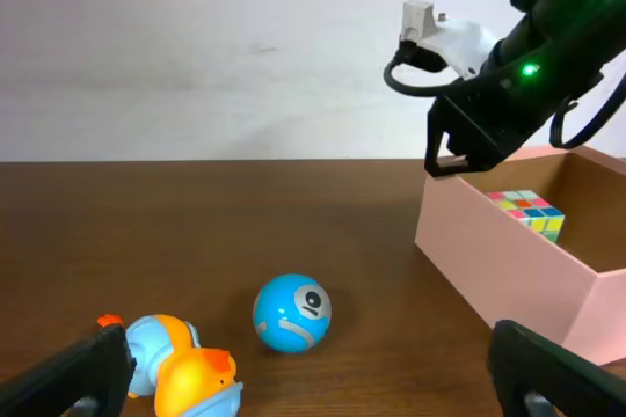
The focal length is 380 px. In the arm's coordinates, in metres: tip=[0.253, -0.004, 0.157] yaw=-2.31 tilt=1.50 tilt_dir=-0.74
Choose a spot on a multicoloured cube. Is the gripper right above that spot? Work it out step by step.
Multicoloured cube: pixel (523, 203)
Where the gripper would land: below the picture
Offset right in the picture ≈ 0.215 m
Offset up in the picture ≈ 0.267 m
Picture right, in the arm's axes = (cos(yaw), sin(yaw)) = (cos(-2.31), sin(-2.31)) = (-0.674, -0.739)
Picture up, in the arm's axes = (-sin(yaw), cos(yaw)) = (0.739, -0.674)
Move = offset right × picture right + offset up × picture up = 0.215 × (-0.674, -0.739) + 0.267 × (0.739, -0.674) = (0.052, -0.339) m
New position = tip + move = (0.253, -0.004) + (0.052, -0.339) = (0.305, -0.343) m
Distance to move = √(0.052² + (-0.339)²) = 0.343 m
Lined up (within 0.02 m)? 0.343 ≥ 0.02, so no
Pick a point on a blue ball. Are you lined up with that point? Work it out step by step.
Blue ball: pixel (293, 302)
Where the gripper would land: below the picture
Offset right in the picture ≈ -0.011 m
Offset up in the picture ≈ 0.128 m
Picture right, in the arm's axes = (cos(yaw), sin(yaw)) = (cos(-2.31), sin(-2.31)) = (-0.674, -0.739)
Picture up, in the arm's axes = (-sin(yaw), cos(yaw)) = (0.739, -0.674)
Move = offset right × picture right + offset up × picture up = -0.011 × (-0.674, -0.739) + 0.128 × (0.739, -0.674) = (0.102, -0.078) m
New position = tip + move = (0.253, -0.004) + (0.102, -0.078) = (0.355, -0.082) m
Distance to move = √(0.102² + (-0.078)²) = 0.128 m
Lined up (within 0.02 m)? 0.128 ≥ 0.02, so no
